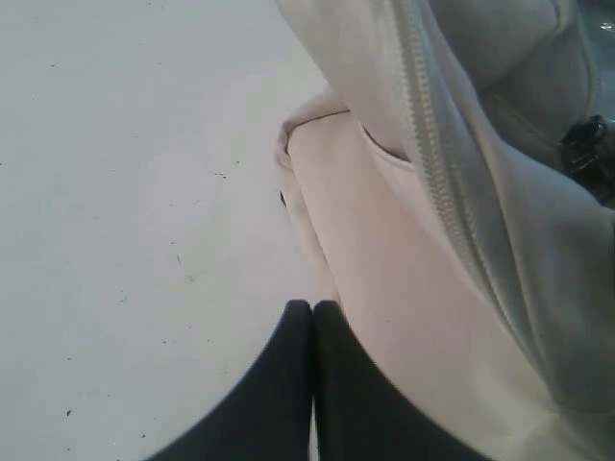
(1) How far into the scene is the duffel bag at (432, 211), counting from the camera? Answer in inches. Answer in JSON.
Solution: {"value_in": 4.5}
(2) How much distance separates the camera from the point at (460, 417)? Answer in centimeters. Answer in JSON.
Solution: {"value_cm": 19.9}
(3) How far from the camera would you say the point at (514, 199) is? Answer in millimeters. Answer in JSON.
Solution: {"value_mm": 107}
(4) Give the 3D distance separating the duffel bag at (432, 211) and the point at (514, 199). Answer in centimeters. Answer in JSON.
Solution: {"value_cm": 1.8}
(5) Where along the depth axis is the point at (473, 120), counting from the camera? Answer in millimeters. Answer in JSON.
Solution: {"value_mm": 105}
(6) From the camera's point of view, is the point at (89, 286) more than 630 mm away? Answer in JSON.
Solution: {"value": false}
